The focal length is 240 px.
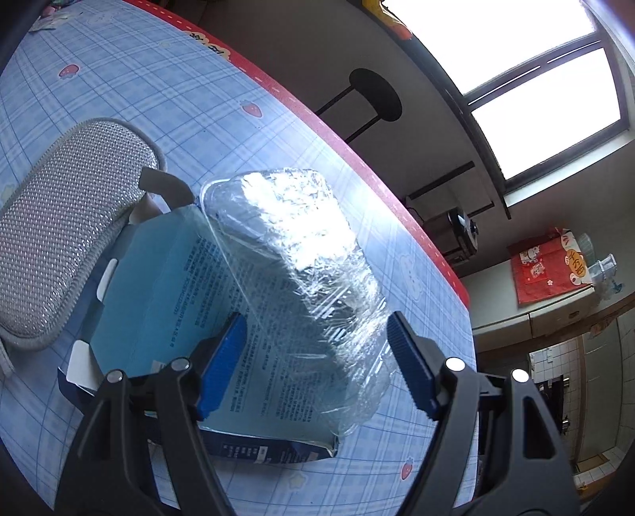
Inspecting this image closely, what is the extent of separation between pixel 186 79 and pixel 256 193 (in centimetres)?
19.2

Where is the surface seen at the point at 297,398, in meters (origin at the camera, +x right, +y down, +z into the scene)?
(-0.013, 0.088, 0.131)

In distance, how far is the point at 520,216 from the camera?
1.199 metres

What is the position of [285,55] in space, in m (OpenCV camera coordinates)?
(-0.137, -0.851, 0.779)

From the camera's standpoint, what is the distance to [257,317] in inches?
5.05

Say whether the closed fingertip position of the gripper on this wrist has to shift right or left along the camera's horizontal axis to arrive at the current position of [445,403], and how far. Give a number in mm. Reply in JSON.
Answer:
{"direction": "right", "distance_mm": 38}

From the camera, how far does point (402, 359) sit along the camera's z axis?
89 mm

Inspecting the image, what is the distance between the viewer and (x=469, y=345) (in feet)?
1.330

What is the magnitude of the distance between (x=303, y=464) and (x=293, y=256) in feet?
0.513

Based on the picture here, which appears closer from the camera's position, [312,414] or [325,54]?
[312,414]

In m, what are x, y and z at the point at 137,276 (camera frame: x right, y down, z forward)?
(-0.086, 0.010, 0.093)

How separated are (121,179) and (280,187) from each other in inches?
4.02

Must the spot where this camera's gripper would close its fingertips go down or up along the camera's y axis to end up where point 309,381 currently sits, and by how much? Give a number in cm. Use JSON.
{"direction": "down", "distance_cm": 4.2}

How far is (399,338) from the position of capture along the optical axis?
9.6 cm

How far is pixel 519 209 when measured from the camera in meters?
1.162

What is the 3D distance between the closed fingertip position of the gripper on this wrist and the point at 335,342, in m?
0.018

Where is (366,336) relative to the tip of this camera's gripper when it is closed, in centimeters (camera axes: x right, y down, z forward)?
(3.2, 1.8, 1.8)

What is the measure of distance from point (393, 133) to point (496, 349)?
178.9 centimetres

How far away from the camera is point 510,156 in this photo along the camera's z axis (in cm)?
107.4

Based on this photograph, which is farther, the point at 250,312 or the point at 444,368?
the point at 250,312

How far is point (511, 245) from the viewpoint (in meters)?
1.397

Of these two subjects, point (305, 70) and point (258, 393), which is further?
point (305, 70)

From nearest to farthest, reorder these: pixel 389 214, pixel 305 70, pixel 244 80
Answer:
pixel 244 80 < pixel 389 214 < pixel 305 70

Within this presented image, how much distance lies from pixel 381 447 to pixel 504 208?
62.67 inches

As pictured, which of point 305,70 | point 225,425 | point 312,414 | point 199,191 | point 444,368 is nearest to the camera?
point 444,368

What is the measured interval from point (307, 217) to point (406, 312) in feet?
0.666

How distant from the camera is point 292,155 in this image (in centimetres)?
24.7
